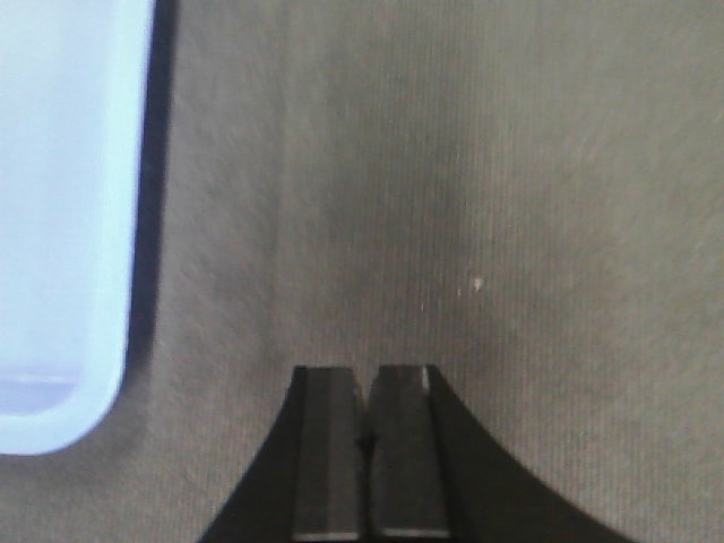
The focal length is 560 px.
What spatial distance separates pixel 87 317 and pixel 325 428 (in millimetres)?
162

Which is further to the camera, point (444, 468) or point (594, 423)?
point (594, 423)

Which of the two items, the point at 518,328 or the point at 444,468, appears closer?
the point at 444,468

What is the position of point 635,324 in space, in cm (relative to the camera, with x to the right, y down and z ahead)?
(10.6, 2.8, 21.1)

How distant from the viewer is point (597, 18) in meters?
0.24

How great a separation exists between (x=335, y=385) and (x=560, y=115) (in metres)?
0.18

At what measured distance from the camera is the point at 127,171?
0.650 feet

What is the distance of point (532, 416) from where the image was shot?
208 millimetres

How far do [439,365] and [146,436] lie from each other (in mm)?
112

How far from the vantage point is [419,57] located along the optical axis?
0.773 feet

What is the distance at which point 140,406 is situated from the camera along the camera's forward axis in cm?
20.3

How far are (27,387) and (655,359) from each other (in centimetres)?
24.8

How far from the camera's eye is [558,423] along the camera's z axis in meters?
0.21

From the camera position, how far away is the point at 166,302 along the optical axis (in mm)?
208

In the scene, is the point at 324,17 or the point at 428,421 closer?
the point at 428,421

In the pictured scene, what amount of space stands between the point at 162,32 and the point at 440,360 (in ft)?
0.58

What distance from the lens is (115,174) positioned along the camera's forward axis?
19.8 cm

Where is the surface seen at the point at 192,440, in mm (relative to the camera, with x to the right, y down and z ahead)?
(-64, 72, 208)

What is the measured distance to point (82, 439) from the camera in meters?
0.22

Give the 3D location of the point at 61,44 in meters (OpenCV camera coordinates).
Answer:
(-0.123, -0.085, 0.225)

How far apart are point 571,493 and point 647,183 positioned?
4.91 inches
